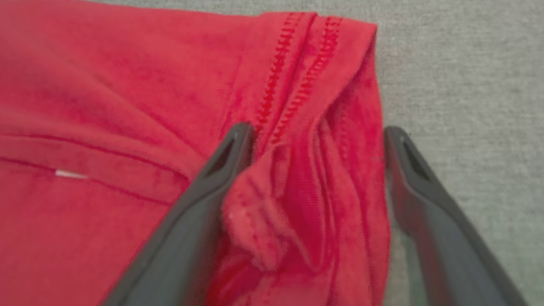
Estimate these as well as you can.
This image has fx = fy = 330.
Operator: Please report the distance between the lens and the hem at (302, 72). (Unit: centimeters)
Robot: about 10.9 centimeters
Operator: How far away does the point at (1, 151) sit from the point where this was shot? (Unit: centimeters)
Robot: about 11.6 centimeters
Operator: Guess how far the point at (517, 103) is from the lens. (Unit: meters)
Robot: about 0.093 meters
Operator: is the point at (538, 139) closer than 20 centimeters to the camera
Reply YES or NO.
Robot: YES
